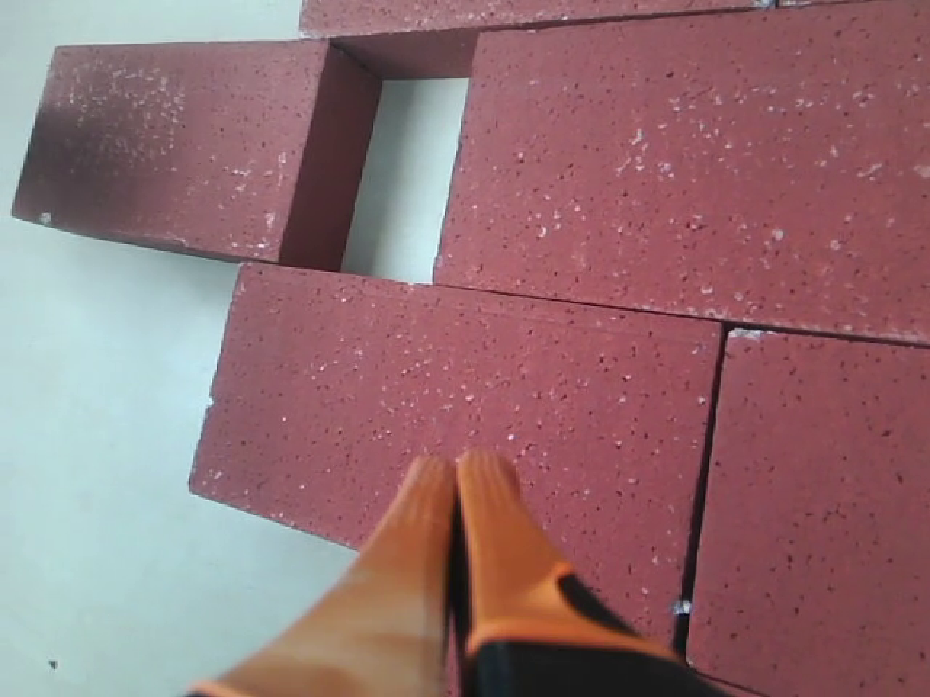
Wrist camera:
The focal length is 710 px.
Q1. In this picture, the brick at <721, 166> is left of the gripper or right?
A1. Right.

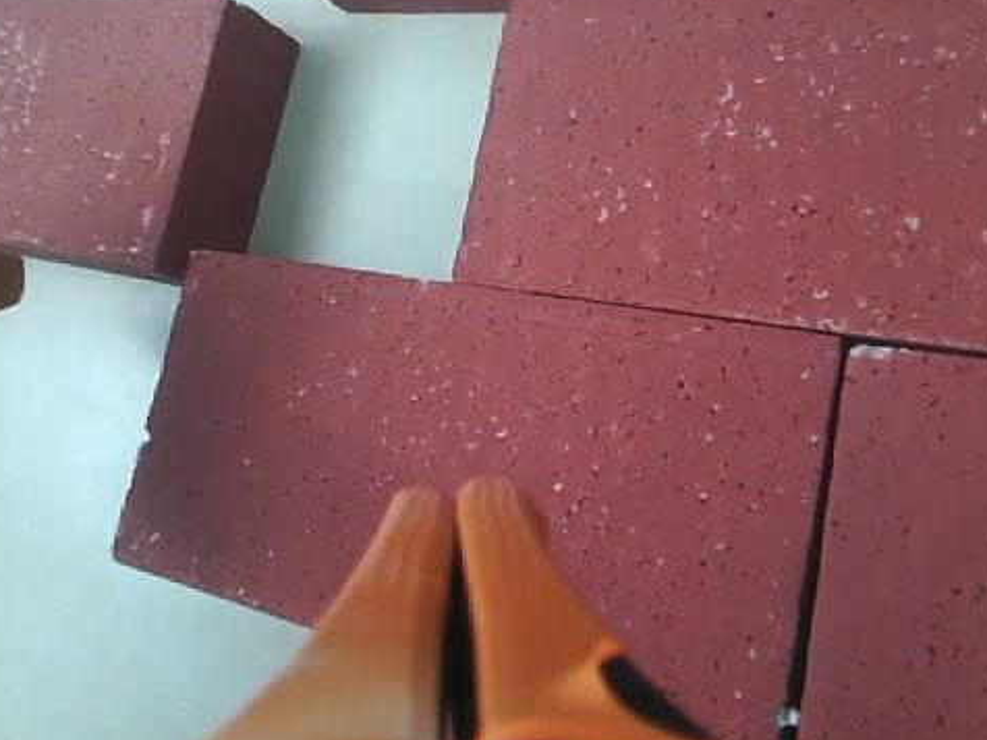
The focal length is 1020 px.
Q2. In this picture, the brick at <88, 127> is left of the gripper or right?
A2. Left.

